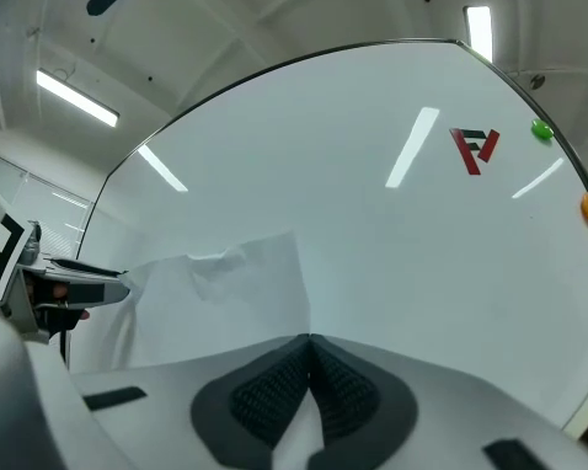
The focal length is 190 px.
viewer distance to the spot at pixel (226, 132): 26.6 cm
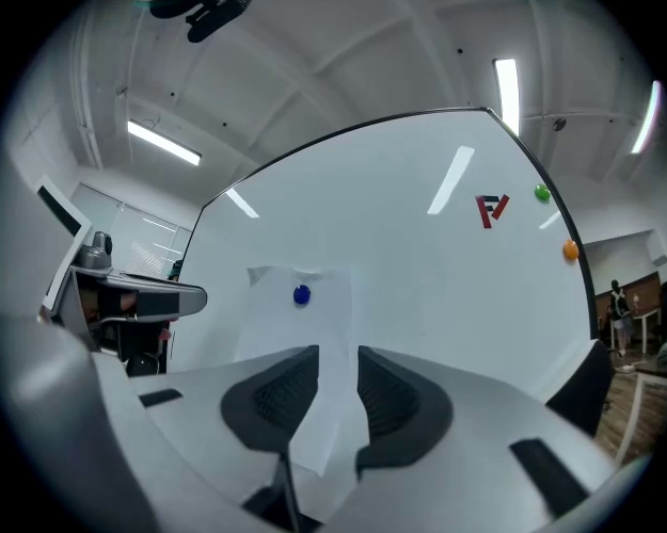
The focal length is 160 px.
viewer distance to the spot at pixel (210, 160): 223.1 cm
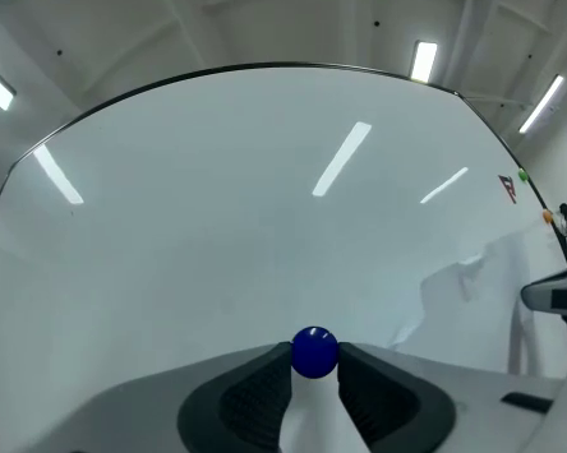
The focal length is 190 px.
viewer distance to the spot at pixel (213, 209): 16.8 cm
